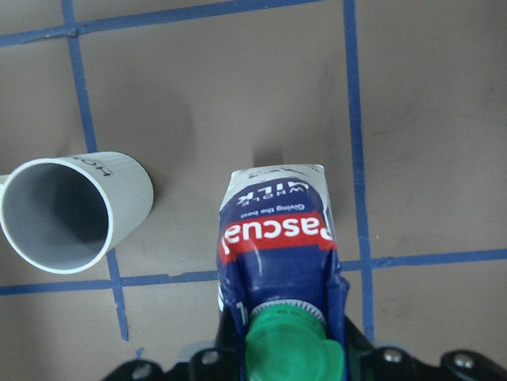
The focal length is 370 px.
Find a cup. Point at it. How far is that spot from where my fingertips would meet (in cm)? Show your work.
Where the fingertips would meet: at (282, 326), depth ~ 16.0 cm
Cup: at (67, 209), depth ~ 32.9 cm
Forward = object depth - fingertip depth = 32.9 - 16.0 = 16.9 cm
Right of the fingertips ~ -18.2 cm
Down from the fingertips ~ -4.0 cm
Total distance = sqrt(forward**2 + right**2 + down**2) = sqrt(16.9**2 + (-18.2)**2 + (-4.0)**2) = 25.2 cm
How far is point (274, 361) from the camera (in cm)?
12.0
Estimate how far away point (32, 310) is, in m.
0.382
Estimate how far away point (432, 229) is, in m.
0.334
